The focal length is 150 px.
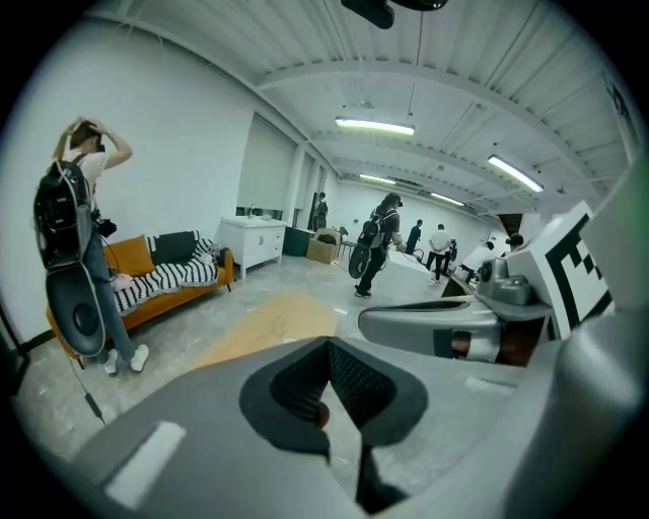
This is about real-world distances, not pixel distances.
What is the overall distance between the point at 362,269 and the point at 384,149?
3126mm

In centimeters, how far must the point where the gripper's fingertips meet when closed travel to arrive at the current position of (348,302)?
205.2

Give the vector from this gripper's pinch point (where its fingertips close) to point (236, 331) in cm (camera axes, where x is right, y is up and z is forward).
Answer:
(-47.8, -31.9, 58.6)

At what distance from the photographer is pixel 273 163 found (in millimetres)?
2660

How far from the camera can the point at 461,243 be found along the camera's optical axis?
4.608 meters

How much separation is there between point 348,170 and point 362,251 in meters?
4.176

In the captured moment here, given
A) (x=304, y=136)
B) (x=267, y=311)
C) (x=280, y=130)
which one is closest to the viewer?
(x=267, y=311)

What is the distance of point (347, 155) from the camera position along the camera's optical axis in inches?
157.97

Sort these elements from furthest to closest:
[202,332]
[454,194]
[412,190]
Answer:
[412,190] > [454,194] > [202,332]

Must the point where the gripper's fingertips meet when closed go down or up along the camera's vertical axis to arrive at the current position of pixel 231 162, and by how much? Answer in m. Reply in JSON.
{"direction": "up", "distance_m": 1.428}

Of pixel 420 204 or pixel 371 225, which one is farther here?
pixel 420 204

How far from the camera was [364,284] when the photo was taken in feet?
7.251

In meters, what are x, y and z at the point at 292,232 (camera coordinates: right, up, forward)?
(-0.727, 0.609, 3.200)

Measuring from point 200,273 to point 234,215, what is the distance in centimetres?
122.1

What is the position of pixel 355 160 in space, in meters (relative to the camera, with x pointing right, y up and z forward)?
(0.902, 3.160, 4.277)

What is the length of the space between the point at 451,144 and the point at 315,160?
3455 millimetres

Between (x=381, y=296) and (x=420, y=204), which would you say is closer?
(x=381, y=296)

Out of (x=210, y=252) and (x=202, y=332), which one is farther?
(x=210, y=252)

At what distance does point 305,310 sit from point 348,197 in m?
5.199

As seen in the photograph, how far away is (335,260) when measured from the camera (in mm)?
3842

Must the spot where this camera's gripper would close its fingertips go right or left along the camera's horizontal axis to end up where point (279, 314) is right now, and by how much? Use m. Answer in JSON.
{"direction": "left", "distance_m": 0.307}

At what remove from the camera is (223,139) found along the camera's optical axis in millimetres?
1455

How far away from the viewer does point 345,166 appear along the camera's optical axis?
175.40 inches

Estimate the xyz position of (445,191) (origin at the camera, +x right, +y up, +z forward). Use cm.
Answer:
(360.5, 213.0, 373.3)

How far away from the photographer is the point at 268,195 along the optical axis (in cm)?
286.3

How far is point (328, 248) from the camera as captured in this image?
335.5 centimetres

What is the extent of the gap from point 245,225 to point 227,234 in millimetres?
388
